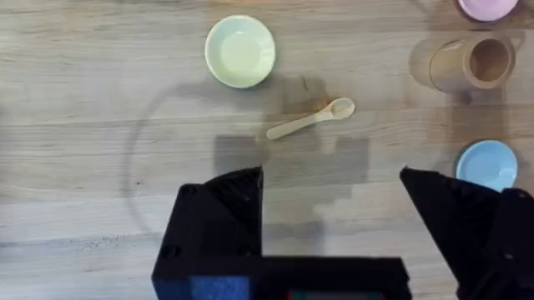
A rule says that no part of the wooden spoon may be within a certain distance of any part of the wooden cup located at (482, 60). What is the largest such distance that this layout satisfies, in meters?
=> 0.098
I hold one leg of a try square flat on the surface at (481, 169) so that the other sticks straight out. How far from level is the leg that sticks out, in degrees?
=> 88
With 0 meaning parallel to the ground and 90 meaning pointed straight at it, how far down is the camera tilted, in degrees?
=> 83
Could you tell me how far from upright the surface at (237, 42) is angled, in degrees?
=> 88
